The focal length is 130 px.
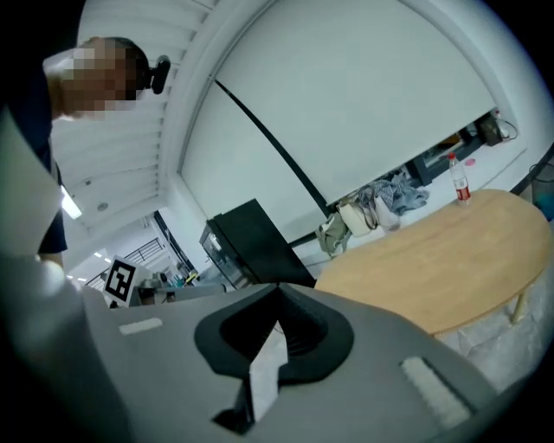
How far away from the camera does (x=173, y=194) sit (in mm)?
2148

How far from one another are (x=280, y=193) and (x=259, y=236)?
0.571 meters

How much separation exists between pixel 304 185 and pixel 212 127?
130.9 cm

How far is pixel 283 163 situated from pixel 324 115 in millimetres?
501

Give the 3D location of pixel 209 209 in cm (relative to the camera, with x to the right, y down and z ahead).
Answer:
(-112.9, -12.6, 200.3)

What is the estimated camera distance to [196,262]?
310.7 cm

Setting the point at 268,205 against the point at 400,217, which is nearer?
the point at 400,217

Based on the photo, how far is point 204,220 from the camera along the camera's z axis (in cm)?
210.2

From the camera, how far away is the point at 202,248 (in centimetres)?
240.2

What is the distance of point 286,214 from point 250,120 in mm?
969

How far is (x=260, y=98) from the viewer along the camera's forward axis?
3.082ft

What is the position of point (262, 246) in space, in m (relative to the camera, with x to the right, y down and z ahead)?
(-0.097, 0.176, 0.785)

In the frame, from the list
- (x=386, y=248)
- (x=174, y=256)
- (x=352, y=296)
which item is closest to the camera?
(x=352, y=296)

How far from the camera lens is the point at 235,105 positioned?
104.3cm

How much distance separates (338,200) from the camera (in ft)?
3.471

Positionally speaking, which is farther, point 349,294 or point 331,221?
point 331,221

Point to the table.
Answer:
(434, 269)

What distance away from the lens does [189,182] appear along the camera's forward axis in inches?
79.58
